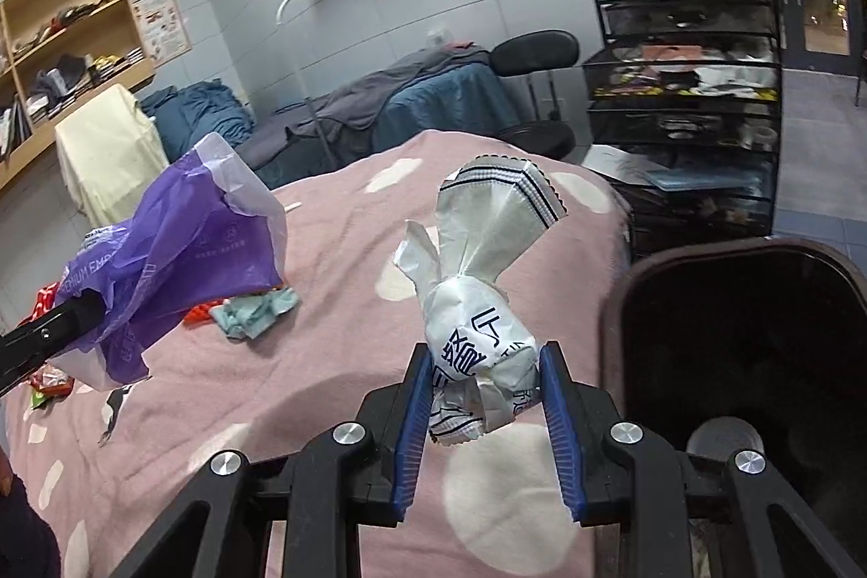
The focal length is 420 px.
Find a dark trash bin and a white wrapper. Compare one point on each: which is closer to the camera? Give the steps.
Dark trash bin: pixel (770, 334), depth ≈ 31.6 cm
White wrapper: pixel (496, 205), depth ≈ 12.4 cm
Comparison: 12.4 < 31.6
Closer to the camera: white wrapper
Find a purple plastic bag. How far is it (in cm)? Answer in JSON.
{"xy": [206, 233], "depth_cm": 15.0}
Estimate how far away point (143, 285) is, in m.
0.138
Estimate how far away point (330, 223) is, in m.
0.397
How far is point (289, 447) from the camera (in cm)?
17.9
